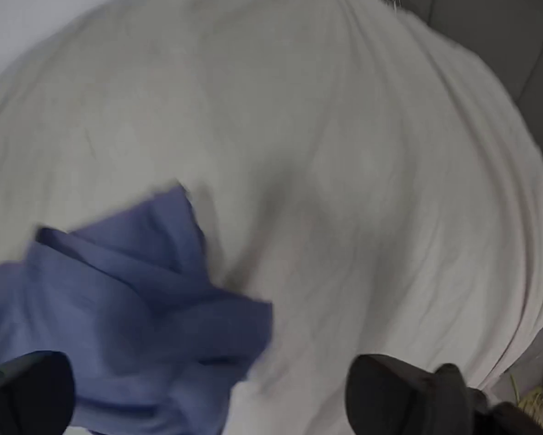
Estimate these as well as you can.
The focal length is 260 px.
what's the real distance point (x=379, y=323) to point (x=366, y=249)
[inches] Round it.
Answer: 2 inches or so.
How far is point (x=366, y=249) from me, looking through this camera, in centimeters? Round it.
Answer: About 17 centimeters.
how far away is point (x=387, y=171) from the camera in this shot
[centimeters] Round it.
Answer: Around 20 centimeters.
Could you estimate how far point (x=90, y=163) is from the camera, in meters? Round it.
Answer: It's 0.22 meters away.
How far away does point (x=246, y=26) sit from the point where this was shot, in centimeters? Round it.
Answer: 31 centimeters from the camera.
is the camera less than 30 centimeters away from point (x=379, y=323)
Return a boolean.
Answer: True
